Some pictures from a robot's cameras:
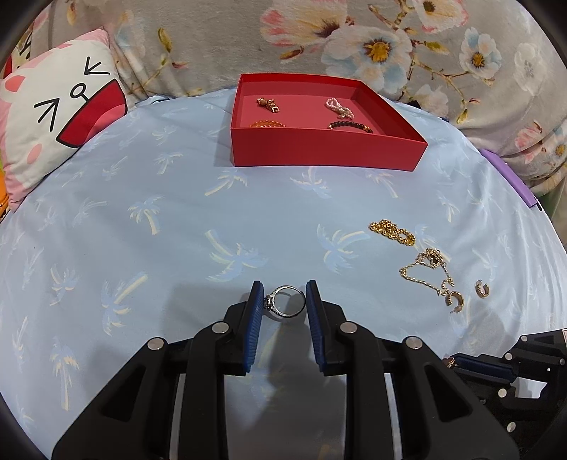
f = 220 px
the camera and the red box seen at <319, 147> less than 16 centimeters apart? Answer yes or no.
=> no
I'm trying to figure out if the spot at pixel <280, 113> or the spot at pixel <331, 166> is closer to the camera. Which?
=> the spot at pixel <331, 166>
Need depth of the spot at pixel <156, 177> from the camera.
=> 21.1 centimeters
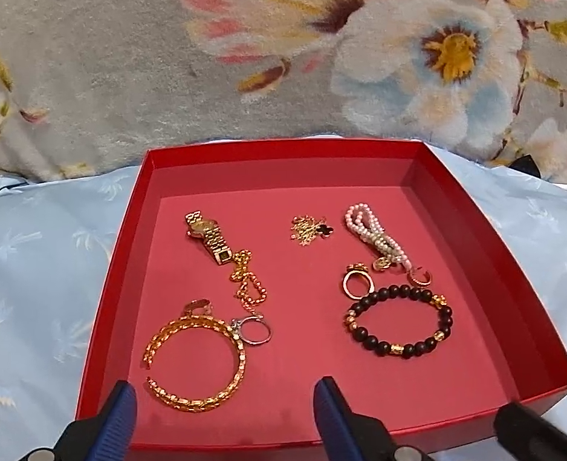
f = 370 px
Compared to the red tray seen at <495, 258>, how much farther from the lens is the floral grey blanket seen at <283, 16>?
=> 8.7 centimeters
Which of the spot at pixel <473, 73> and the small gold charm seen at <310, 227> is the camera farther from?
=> the spot at pixel <473, 73>
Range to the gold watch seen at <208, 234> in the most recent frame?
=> 26.6 centimeters
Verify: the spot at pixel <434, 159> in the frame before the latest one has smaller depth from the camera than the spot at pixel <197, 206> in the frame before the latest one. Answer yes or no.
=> no
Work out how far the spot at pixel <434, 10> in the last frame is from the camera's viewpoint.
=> 29.8 centimeters
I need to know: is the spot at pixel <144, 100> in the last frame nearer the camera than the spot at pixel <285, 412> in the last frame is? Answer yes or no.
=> no
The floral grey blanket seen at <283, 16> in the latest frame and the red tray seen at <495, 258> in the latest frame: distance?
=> 26.9 centimeters
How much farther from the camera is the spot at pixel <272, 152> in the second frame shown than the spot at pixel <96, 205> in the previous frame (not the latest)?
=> 13.4 centimeters
